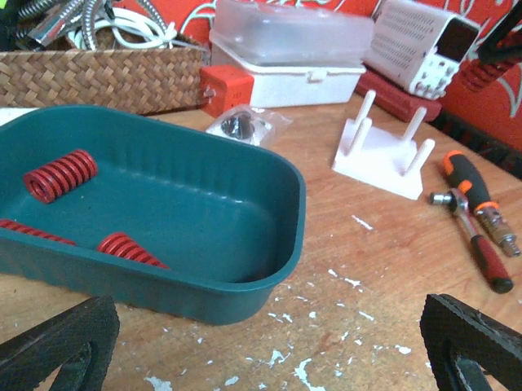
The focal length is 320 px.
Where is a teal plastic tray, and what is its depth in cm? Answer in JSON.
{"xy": [213, 204], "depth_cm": 32.1}
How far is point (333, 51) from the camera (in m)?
0.532
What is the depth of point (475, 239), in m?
0.353
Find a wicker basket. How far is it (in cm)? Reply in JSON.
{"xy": [151, 81], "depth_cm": 39.3}
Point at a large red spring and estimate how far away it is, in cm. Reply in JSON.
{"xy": [47, 182], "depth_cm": 26.2}
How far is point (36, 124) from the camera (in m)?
0.268
